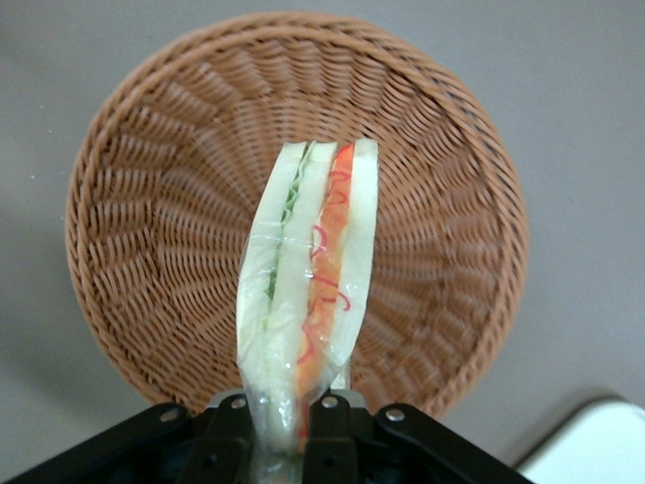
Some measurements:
the tray at (595,450) / the reddish-brown woven basket at (151,251) distance = 0.402 m
the spot at pixel (212,336) / the spot at pixel (492,165) distance = 0.236 m
the spot at pixel (179,410) / the spot at pixel (208,275) distance = 0.191 m
the spot at pixel (313,466) / the spot at pixel (277,243) distance = 0.085 m
the tray at (595,450) depth value = 0.333 m
camera range to the reddish-brown woven basket at (151,251) = 0.295 m
the spot at pixel (277,243) depth = 0.152 m
farther from viewpoint the spot at pixel (492,165) vs the spot at pixel (371,17) = The spot at pixel (371,17)
